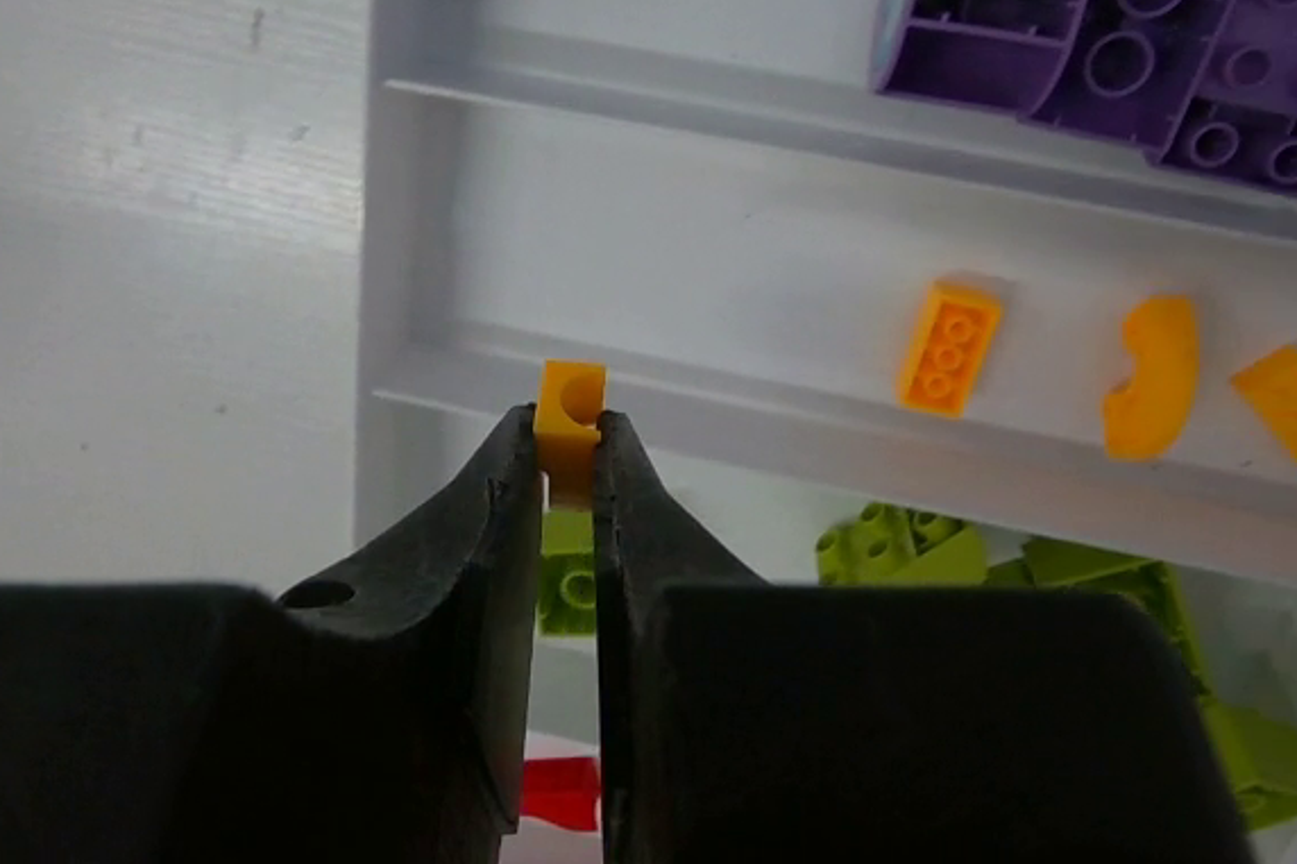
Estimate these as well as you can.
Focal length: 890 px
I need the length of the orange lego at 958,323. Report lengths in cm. Probably 3.3 centimetres.
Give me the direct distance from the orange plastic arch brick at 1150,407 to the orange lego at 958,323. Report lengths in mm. Around 49 millimetres.
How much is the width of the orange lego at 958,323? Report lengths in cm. It measures about 1.9 centimetres.
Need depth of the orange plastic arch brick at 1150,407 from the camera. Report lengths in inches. 8.4 inches.
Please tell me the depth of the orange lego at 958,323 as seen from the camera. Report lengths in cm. Roughly 22.3 centimetres.
